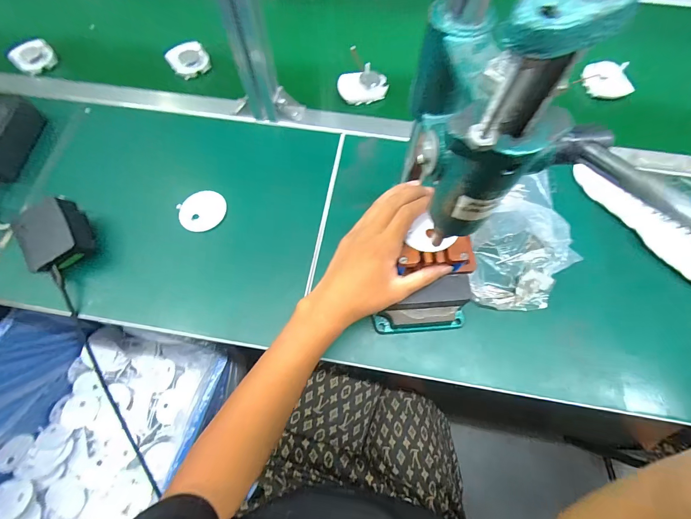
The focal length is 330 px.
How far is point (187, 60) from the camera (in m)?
0.557
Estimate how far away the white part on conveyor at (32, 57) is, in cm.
55.7
